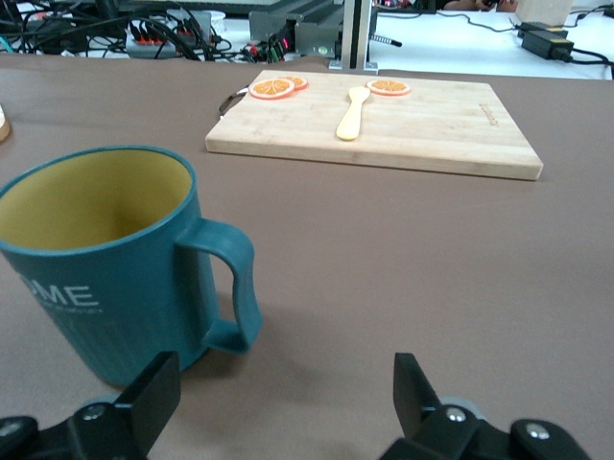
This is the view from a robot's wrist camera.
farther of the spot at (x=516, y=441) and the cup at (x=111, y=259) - the cup at (x=111, y=259)
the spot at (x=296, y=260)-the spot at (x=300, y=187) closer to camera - the spot at (x=296, y=260)
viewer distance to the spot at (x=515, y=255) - 10.7 inches
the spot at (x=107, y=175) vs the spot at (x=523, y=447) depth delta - 4.1 inches
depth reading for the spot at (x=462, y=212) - 12.4 inches
